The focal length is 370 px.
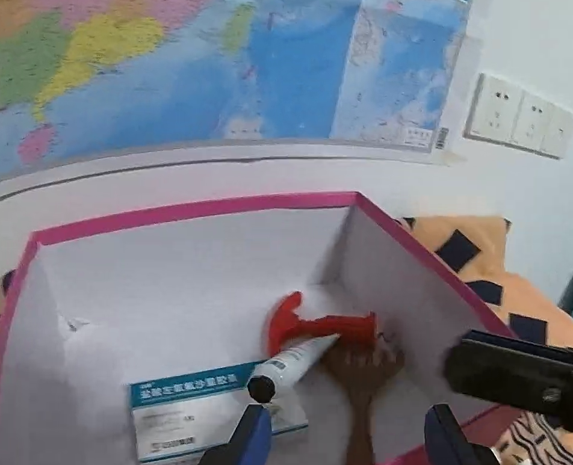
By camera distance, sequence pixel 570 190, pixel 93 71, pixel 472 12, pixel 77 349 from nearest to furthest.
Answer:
pixel 93 71
pixel 77 349
pixel 472 12
pixel 570 190

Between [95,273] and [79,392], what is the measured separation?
0.320 ft

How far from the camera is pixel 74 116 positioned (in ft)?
0.858

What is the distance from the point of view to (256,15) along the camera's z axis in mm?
277

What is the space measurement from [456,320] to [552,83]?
42.7 centimetres

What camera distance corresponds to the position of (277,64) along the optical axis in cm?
30.5

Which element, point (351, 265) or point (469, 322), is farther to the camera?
point (351, 265)

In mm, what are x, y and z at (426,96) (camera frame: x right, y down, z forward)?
(143, -156, 368)

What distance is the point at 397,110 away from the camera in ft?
1.206

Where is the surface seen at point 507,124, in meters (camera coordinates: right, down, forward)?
(0.277, -0.159, 0.414)

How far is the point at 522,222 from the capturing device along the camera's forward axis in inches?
21.14

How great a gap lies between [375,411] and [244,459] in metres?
0.197

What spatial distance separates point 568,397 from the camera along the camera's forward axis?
0.254 ft

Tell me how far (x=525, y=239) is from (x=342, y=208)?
1.414 ft

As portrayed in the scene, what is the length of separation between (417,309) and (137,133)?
27.2 cm

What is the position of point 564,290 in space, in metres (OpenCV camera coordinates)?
(0.714, 0.116, 0.754)

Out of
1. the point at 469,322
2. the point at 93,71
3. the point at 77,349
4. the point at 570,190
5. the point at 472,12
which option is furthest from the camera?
the point at 570,190

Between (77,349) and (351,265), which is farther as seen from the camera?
(351,265)

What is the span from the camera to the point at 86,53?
0.793 feet

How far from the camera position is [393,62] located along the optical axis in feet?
1.107

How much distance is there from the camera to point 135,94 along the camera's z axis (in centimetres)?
27.5

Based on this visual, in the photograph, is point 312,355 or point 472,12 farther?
point 472,12

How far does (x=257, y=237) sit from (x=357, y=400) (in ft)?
0.537
